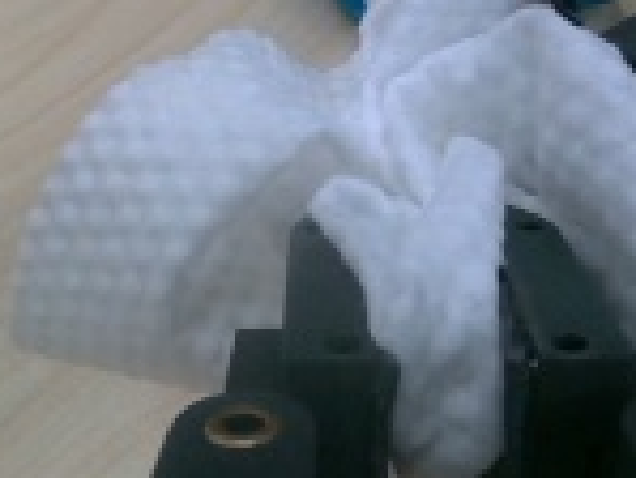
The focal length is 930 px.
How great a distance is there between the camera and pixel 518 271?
88mm

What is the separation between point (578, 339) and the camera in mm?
77

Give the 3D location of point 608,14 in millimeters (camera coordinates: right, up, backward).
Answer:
(107, 82, -337)

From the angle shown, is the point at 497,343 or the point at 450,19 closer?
the point at 497,343

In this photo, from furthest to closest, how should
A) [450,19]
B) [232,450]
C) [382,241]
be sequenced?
[450,19], [382,241], [232,450]

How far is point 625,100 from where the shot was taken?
4.25 inches

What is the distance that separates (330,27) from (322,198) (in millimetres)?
218

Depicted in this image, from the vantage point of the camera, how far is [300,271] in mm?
91

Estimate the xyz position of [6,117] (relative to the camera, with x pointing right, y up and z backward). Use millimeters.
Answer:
(-86, 34, -257)

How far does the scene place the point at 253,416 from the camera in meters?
0.073

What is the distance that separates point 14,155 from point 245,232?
16.8cm

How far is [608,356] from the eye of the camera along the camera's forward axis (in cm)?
7.4

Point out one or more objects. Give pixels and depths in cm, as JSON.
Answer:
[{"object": "crumpled white wipe", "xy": [428, 177], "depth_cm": 10.5}]

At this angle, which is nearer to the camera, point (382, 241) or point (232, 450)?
point (232, 450)

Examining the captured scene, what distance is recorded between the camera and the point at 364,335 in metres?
0.082

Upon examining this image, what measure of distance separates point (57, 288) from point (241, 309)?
22 mm

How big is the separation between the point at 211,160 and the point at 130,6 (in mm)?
210

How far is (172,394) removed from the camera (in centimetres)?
21.6
